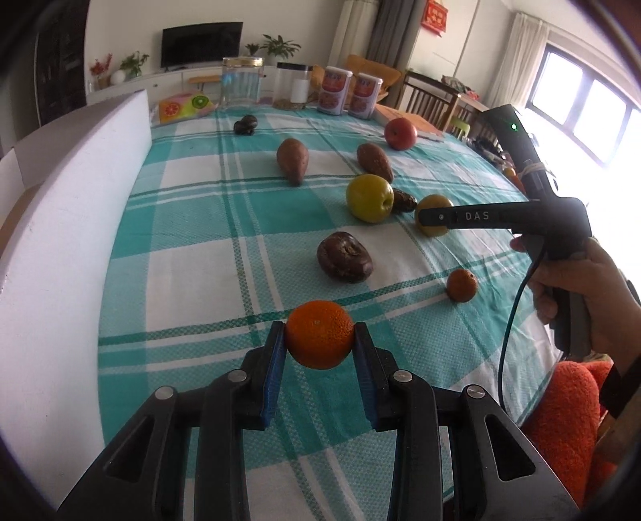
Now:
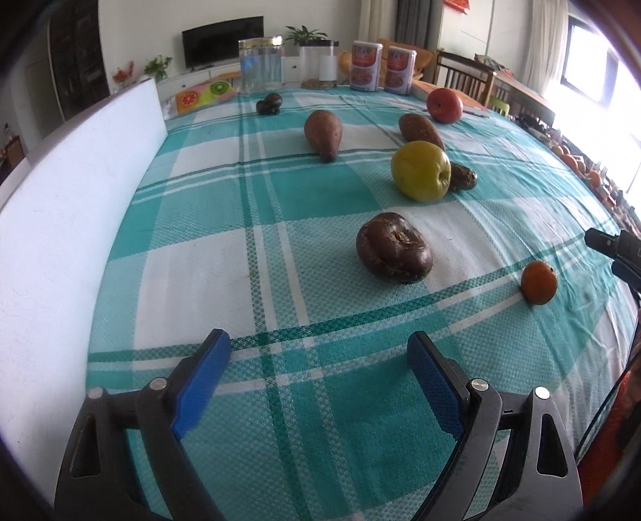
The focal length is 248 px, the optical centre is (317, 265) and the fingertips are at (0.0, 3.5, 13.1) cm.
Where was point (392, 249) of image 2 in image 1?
[343, 258]
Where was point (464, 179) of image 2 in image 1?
[405, 204]
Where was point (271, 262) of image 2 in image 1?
[254, 265]
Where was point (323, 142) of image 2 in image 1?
[292, 169]
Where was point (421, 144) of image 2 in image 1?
[370, 177]
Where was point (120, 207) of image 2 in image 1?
[118, 212]
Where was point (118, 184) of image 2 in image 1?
[116, 190]
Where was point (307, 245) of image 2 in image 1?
[280, 253]
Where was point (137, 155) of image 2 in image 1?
[130, 164]
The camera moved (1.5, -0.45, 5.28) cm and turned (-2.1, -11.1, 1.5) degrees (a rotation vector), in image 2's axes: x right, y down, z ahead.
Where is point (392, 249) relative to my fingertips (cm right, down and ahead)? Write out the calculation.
In image 1: (343, 258)
Lens distortion: small
Corrected for the turn = (343, 258) rotated by (2.1, 11.1, -1.5) degrees = (393, 247)
Parallax in y = 247 − 249 = -2 px, too small to triangulate
Estimated depth ≈ 12.0 cm
Right of the camera ≈ 3.8 cm
Down from the camera ≈ -0.8 cm
From the fingertips = (right, down, depth) − fingertips = (3.8, -0.8, 12.0) − (0.0, 3.5, 13.1) = (3.8, -4.3, -1.1) cm
Between the fingers? no
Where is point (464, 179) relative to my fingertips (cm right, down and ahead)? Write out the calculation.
In image 1: (405, 204)
Lens distortion: too large to triangulate
Estimated depth ≈ 18.3 cm
Right of the camera ≈ 13.2 cm
Down from the camera ≈ -7.6 cm
From the fingertips = (right, down, depth) − fingertips = (13.2, -7.6, 18.3) − (0.0, 3.5, 13.1) = (13.2, -11.1, 5.2) cm
Between the fingers? no
